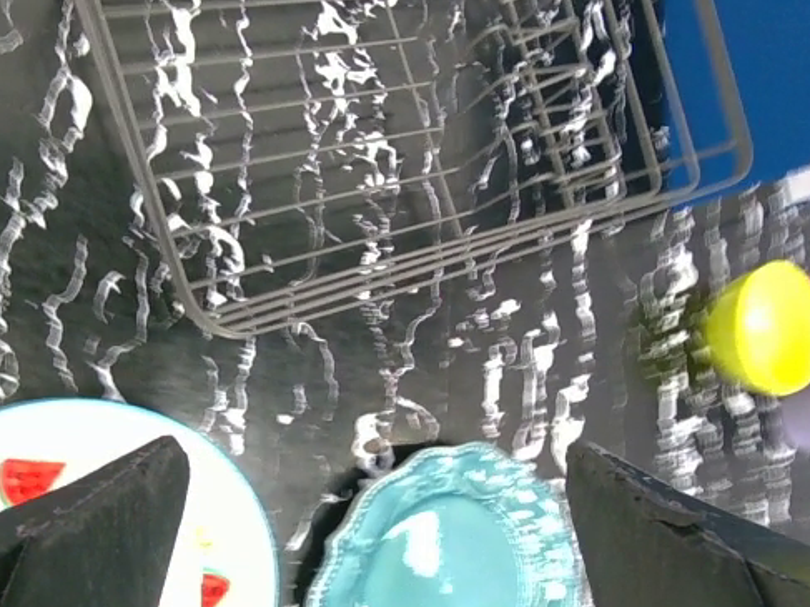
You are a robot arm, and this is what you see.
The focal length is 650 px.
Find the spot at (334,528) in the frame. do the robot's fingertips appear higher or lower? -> Higher
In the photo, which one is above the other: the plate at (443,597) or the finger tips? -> The finger tips
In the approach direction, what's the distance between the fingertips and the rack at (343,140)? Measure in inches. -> 12.3
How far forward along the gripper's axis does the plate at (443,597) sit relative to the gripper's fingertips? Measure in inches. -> 3.3
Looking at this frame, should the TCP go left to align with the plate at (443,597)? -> No
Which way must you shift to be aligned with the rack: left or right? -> left
